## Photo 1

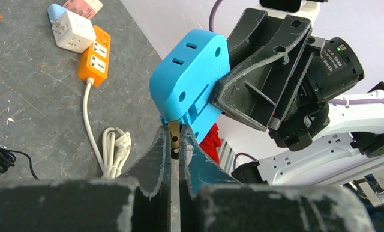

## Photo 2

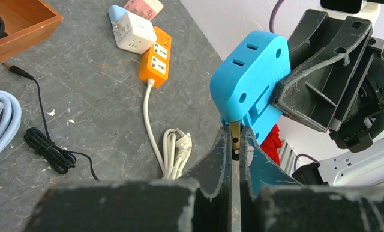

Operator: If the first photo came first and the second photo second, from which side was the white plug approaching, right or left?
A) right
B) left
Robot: B) left
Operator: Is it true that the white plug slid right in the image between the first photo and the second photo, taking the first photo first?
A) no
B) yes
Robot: B) yes
